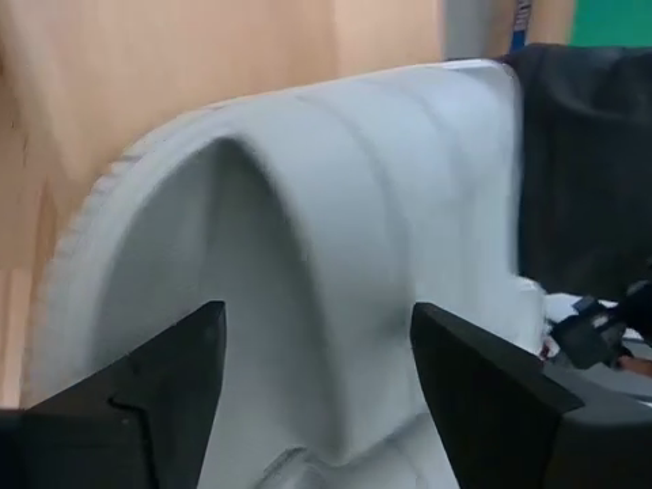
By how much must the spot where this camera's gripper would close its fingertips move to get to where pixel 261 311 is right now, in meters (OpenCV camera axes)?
(-0.017, -0.003, 0.002)

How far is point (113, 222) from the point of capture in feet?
0.283

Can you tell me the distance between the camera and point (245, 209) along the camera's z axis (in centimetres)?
10.4

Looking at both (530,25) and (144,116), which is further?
(530,25)

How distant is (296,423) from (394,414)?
0.092ft

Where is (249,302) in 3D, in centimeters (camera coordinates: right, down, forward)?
(-2.0, 1.5, 11.1)

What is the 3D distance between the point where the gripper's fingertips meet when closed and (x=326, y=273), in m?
0.017

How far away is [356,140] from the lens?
0.349ft

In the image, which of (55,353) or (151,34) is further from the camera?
(151,34)

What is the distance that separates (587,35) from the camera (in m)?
2.841

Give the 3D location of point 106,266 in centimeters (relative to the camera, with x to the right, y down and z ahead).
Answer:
(-4.4, 0.4, 8.4)

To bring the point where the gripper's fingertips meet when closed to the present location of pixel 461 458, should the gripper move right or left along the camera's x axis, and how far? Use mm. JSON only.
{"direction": "right", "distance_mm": 25}

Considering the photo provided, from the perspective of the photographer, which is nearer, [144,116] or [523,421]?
[523,421]

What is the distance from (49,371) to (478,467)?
0.082 m

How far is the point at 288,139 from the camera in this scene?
0.327 feet

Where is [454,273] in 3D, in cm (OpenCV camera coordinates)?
(3.6, 0.8, 12.8)

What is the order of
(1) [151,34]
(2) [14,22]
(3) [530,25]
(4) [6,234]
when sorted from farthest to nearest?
(3) [530,25]
(4) [6,234]
(1) [151,34]
(2) [14,22]

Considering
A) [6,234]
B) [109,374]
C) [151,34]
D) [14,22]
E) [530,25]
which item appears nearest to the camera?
[109,374]

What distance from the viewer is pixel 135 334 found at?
9.2 cm

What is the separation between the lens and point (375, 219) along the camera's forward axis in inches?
4.17

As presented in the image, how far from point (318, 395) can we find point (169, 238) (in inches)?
2.25

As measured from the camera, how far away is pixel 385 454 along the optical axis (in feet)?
0.437

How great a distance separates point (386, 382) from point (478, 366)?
0.045 metres

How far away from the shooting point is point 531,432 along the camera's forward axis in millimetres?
67

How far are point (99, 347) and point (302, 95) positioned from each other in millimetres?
76

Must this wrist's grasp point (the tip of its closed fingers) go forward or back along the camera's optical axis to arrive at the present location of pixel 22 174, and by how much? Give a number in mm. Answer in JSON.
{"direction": "forward", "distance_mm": 99}

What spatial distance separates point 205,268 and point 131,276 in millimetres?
19
